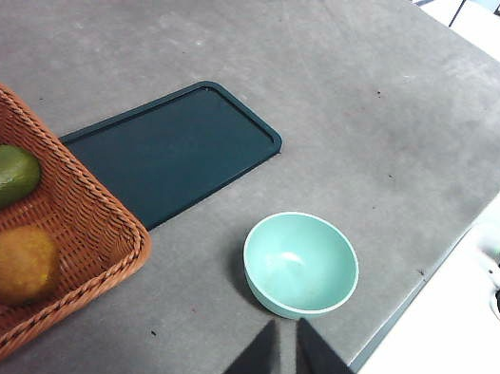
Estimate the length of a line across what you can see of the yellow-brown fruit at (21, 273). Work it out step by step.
Physical size ≈ 6.8 cm
Opposite edges: (21, 226), (21, 304)
Apparent size = 304 - 226 = 78 px
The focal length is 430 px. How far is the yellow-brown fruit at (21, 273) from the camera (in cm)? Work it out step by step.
Depth = focal length × physical size / apparent size = 430 × 6.8 / 78 = 37.5 cm
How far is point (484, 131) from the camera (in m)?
0.76
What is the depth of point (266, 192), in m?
0.55
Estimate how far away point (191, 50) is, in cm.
68.6
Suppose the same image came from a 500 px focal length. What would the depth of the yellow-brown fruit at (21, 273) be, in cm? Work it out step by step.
Depth = focal length × physical size / apparent size = 500 × 6.8 / 78 = 43.6 cm
